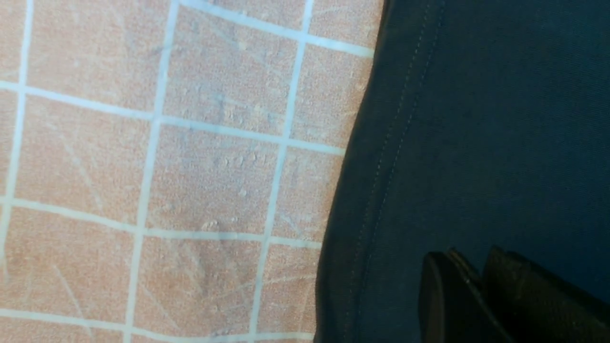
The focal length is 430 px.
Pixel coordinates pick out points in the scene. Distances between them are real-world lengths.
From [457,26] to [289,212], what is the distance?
96 mm

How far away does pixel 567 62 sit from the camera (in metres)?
0.166

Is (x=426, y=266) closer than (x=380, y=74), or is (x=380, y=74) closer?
(x=426, y=266)

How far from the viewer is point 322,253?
17.6 centimetres

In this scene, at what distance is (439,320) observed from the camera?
9.5cm

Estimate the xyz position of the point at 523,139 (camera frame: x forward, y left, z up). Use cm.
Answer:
(17.0, -8.5, 1.4)

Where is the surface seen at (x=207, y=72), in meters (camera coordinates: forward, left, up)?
(0.158, 0.036, 0.038)

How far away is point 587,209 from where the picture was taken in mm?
179

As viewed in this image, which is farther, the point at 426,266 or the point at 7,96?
the point at 7,96

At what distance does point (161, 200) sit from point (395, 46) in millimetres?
105

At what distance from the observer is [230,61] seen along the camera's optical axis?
160mm

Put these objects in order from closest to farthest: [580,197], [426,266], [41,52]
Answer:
[426,266]
[41,52]
[580,197]

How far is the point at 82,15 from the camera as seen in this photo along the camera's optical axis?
5.72 inches

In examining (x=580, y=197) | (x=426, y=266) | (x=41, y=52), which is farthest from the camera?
(x=580, y=197)

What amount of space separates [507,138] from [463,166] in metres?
0.020

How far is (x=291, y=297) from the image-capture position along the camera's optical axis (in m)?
0.182

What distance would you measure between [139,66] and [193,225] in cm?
6.1

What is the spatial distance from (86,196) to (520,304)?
0.141 meters

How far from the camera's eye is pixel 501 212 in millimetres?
174

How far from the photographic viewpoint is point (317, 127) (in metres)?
0.173

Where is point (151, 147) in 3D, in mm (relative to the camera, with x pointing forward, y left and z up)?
(157, 56, 10)

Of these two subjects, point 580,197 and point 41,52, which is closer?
point 41,52

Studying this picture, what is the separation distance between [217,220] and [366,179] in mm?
61
